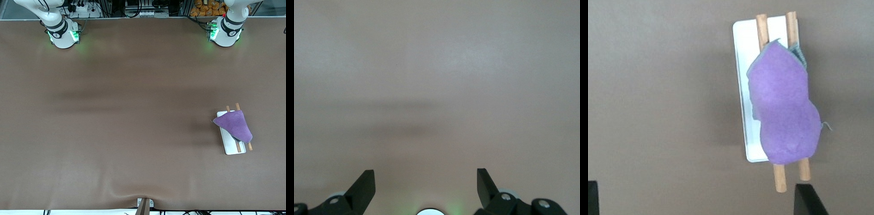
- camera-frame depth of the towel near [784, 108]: 17.4 in.
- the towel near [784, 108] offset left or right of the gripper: Right by 3.8 in.
